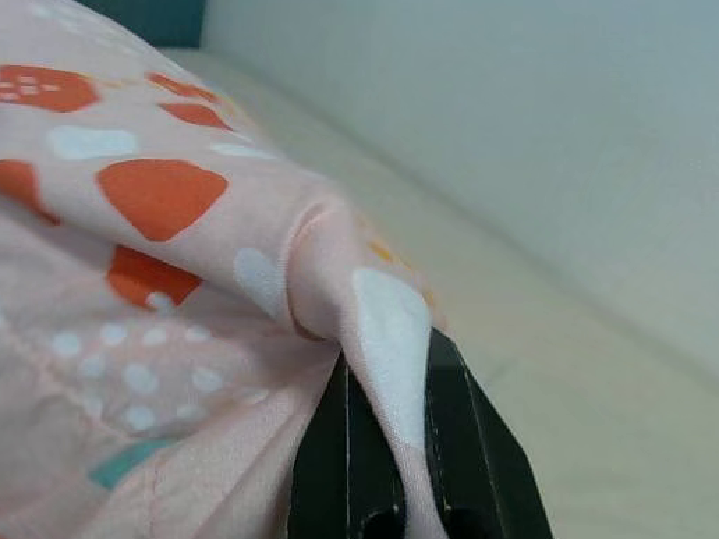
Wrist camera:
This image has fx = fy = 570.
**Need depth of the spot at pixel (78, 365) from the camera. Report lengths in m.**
about 0.123 m

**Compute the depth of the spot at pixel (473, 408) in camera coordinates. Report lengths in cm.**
about 7.5 cm

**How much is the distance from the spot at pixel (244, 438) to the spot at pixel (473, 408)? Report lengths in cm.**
about 4.0 cm

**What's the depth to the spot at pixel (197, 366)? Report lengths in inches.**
about 4.5 in

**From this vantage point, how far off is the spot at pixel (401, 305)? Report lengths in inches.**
about 3.3 in

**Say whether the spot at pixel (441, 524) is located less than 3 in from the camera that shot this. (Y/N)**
Y

